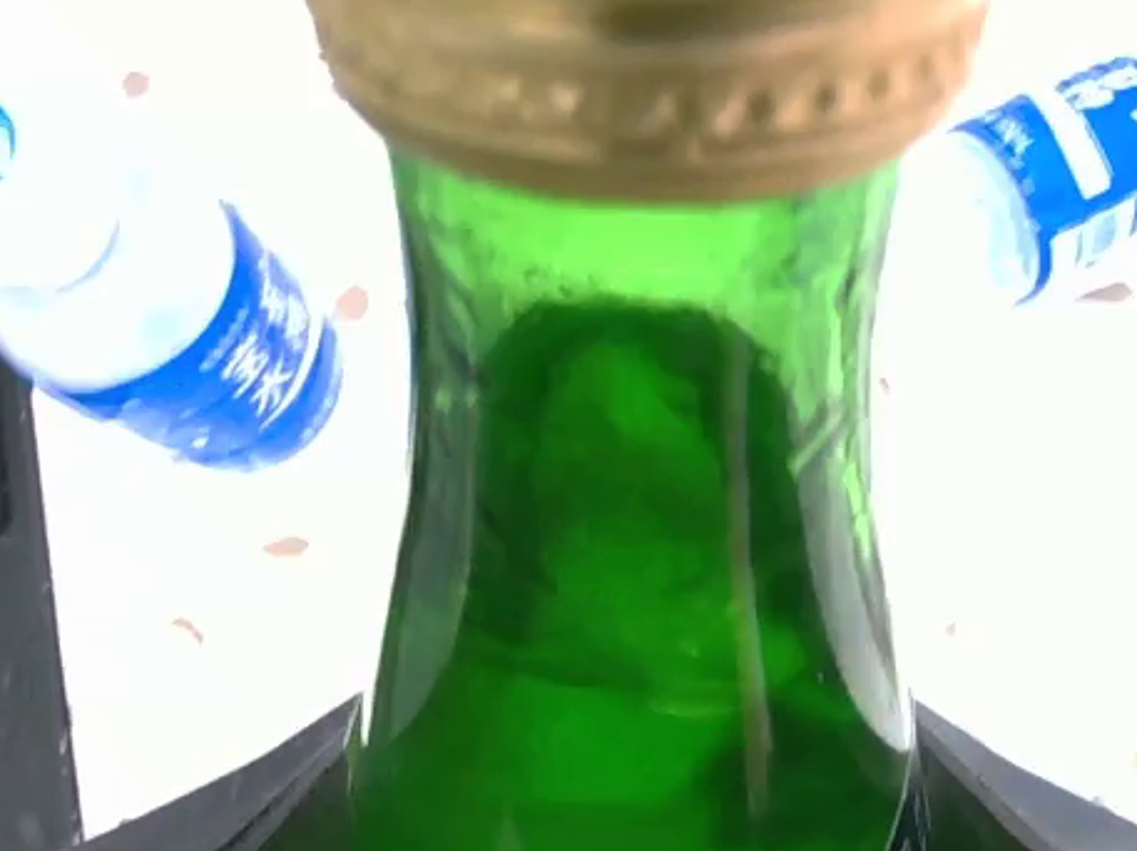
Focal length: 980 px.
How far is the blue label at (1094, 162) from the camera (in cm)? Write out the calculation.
Actual size ≈ 5.5 cm
Edges: (1060, 83), (1126, 234)
Apparent size = √((1126 − 1060)² + (234 − 83)²) = 165 px
Depth = focal length × actual size / apparent size = 980 × 5.5 / 165 = 32.7 cm
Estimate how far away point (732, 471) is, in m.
0.076
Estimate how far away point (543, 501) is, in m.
0.076
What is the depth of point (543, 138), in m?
0.060
